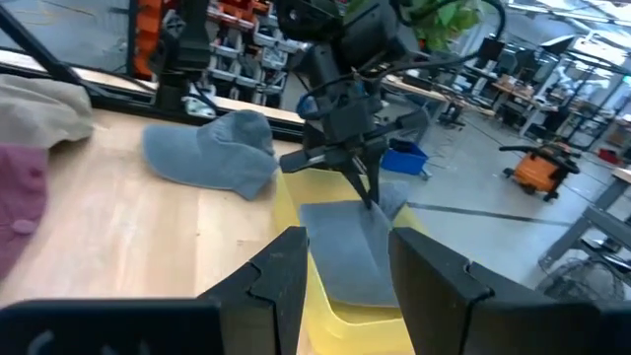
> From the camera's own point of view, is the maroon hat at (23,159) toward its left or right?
Left
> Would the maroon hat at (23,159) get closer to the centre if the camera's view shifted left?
Yes
